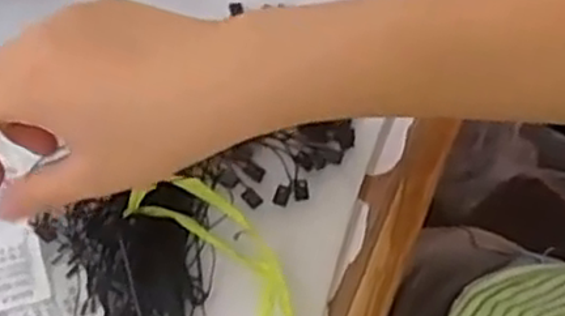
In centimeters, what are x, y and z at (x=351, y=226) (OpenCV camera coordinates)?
(3.3, 3.4, 42.6)

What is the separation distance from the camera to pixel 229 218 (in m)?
0.405

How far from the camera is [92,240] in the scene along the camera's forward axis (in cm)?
40.3

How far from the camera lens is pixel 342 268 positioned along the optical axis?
1.375 feet

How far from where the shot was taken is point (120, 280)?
40.0 cm

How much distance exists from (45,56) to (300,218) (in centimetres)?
15.6

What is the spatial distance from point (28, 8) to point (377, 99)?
0.708 ft

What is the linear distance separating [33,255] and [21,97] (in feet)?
0.354

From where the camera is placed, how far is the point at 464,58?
0.340 meters

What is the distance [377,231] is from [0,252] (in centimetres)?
18.4

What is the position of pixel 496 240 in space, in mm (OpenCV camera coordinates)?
(134, 53, 553)

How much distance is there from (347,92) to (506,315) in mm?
162

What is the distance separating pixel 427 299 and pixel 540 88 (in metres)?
0.186

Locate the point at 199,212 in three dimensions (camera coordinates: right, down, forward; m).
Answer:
(-0.040, 0.026, 0.414)

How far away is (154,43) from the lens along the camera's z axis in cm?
31.9

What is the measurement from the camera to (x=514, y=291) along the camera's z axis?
44.7 centimetres

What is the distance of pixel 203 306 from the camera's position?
0.401 metres

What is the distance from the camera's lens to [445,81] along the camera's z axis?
13.51 inches
